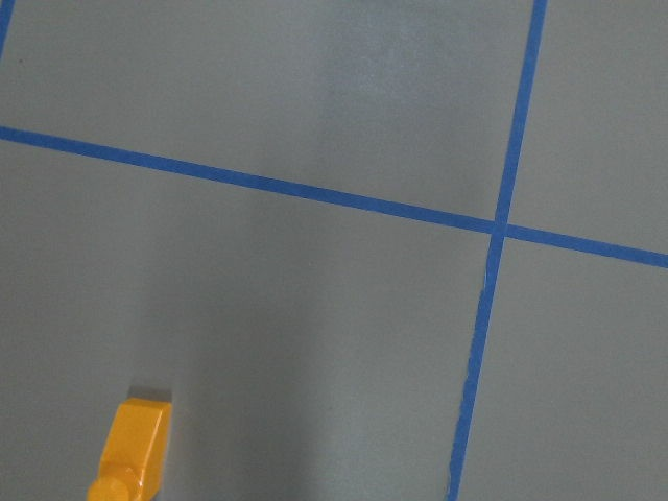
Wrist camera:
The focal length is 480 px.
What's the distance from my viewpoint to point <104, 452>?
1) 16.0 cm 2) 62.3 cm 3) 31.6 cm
3) 31.6 cm
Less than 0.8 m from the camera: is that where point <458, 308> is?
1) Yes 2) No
1) Yes
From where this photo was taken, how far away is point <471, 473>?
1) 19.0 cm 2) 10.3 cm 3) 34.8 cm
3) 34.8 cm
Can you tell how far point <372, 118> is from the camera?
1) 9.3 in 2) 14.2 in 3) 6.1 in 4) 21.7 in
2) 14.2 in
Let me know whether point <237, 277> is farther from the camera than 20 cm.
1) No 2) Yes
2) Yes
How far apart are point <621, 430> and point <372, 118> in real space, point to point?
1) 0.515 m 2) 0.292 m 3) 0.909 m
2) 0.292 m
